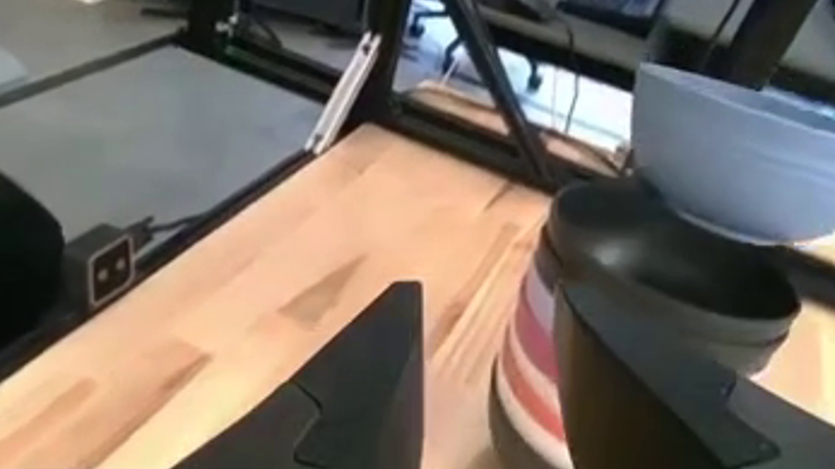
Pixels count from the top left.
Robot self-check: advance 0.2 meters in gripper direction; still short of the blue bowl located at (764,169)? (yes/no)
yes

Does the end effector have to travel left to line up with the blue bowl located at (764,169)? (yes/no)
no

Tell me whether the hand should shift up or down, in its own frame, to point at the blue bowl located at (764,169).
down

